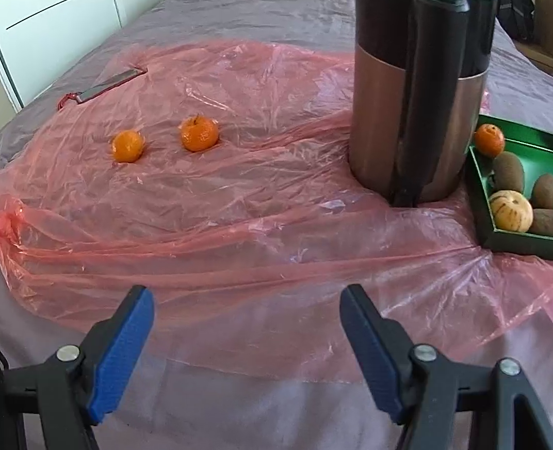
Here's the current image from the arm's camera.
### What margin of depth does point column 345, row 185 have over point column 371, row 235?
Point column 345, row 185 is 6.4 centimeters farther back.

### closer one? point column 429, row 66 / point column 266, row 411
Should be point column 429, row 66.

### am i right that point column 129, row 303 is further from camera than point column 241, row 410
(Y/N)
N.

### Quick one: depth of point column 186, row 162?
It's roughly 36.3 centimeters from the lens.

